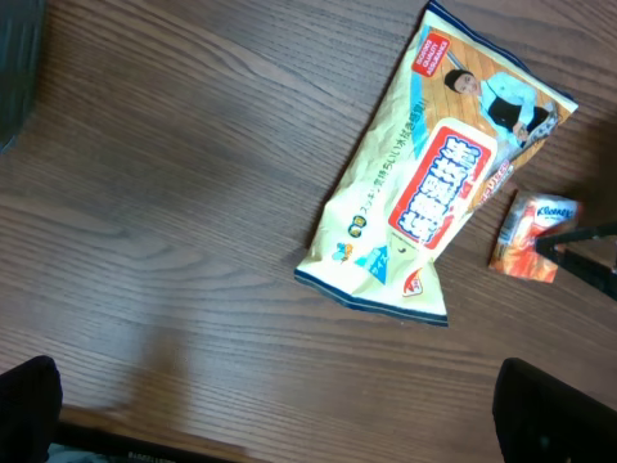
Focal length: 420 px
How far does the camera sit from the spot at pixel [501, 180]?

33.9 centimeters

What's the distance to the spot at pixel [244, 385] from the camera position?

39.2 centimeters

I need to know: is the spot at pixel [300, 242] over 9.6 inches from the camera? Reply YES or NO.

YES

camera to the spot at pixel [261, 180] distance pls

33.2 centimeters

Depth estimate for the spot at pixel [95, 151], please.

29.7 centimeters

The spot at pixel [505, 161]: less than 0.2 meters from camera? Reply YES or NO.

NO

